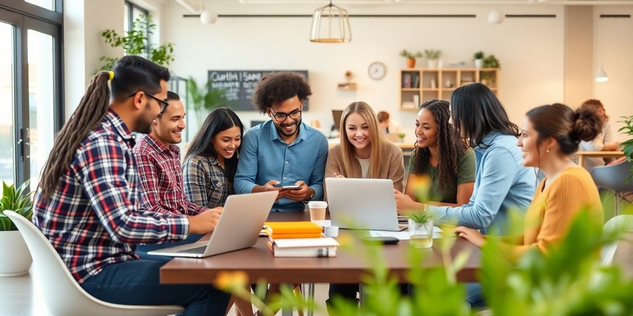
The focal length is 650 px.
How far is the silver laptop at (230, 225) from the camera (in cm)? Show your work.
Edge pixels: (147, 254), (277, 193)
True size ~ 43.0 cm
Size in pixels = sqrt((277 - 147)**2 + (254 - 193)**2) = 144 px
Distance = focal length * true size / size in pixels = 650 * 43.0 / 144 = 194.1 cm
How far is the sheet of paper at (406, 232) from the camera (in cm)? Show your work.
Edge pixels: (370, 235), (441, 231)
True size ~ 25.5 cm
Size in pixels = sqrt((441 - 370)**2 + (235 - 231)**2) = 71 px
Distance = focal length * true size / size in pixels = 650 * 25.5 / 71 = 233.5 cm
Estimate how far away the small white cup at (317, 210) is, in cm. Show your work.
Edge pixels: (307, 204), (327, 204)
True size ~ 7.9 cm
Size in pixels = 327 - 307 = 20 px
Distance = focal length * true size / size in pixels = 650 * 7.9 / 20 = 256.8 cm
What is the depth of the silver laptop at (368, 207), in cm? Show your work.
Edge pixels: (326, 201), (395, 203)
True size ~ 25.4 cm
Size in pixels = sqrt((395 - 326)**2 + (203 - 201)**2) = 69 px
Distance = focal length * true size / size in pixels = 650 * 25.4 / 69 = 239.3 cm
